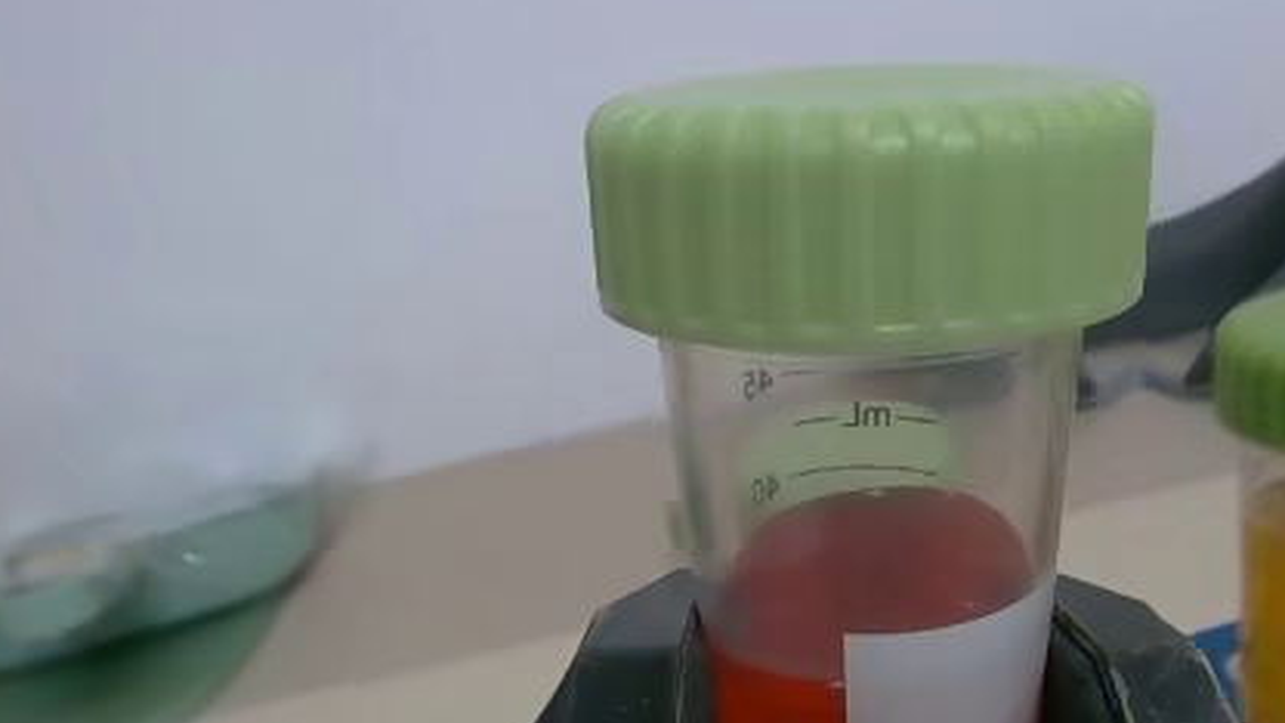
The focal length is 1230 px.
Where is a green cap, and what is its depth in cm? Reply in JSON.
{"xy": [823, 208], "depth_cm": 6.2}
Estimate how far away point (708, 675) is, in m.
0.08
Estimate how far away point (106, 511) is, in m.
0.53
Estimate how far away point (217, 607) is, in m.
0.44
